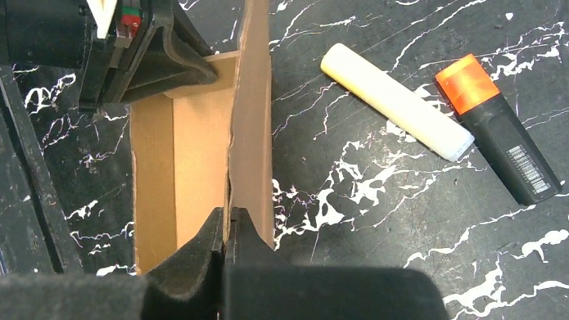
The length of the orange-capped black marker is what? Use millimetres. Number only.
Answer: 104
